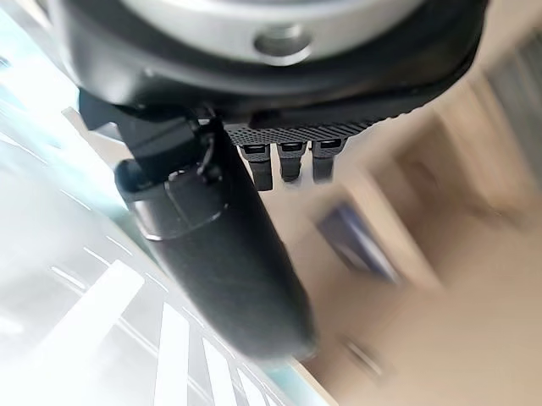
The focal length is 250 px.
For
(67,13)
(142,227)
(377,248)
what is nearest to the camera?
(67,13)

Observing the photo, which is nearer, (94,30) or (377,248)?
(94,30)

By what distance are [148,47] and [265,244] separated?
0.05 m

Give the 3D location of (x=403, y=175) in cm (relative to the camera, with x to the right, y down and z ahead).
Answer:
(38.9, -10.6, 74.8)

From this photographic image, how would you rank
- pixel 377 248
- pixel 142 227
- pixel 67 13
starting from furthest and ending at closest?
pixel 377 248 > pixel 142 227 > pixel 67 13

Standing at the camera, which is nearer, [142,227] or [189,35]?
[189,35]

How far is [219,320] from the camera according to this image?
73 mm

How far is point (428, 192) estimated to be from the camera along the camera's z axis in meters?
0.74

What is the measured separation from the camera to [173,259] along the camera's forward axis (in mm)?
65

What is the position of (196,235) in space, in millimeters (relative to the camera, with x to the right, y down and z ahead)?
(-18, 6, 61)

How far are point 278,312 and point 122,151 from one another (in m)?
0.47

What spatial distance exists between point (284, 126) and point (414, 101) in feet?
0.10

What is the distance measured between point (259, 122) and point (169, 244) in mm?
38

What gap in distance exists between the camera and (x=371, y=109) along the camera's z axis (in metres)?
0.06

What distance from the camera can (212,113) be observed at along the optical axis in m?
0.06

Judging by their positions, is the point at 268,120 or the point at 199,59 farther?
the point at 268,120

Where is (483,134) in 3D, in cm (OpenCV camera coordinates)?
(46.3, -16.9, 55.3)

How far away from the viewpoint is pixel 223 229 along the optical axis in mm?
62

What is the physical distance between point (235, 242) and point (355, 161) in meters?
0.41

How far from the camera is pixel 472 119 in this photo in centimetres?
53.7

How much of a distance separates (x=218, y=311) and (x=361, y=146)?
0.42 metres

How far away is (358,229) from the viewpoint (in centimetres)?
59.5

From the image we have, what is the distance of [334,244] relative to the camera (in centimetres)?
73.8
